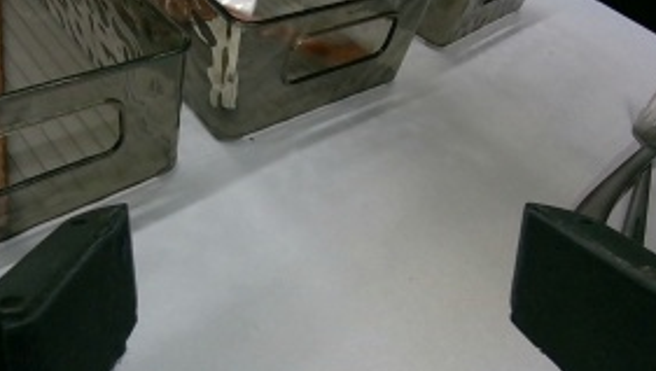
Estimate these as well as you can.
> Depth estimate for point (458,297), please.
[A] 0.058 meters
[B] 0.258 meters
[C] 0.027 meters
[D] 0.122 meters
B
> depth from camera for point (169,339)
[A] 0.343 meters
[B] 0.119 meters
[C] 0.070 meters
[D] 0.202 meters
D
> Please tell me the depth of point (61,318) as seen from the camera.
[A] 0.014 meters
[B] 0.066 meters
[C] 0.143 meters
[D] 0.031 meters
B
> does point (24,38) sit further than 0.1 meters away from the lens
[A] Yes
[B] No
A
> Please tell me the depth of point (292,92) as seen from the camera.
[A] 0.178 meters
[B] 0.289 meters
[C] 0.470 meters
B
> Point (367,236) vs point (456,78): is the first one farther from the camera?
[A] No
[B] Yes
A
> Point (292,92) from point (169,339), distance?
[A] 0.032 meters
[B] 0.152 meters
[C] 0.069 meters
B
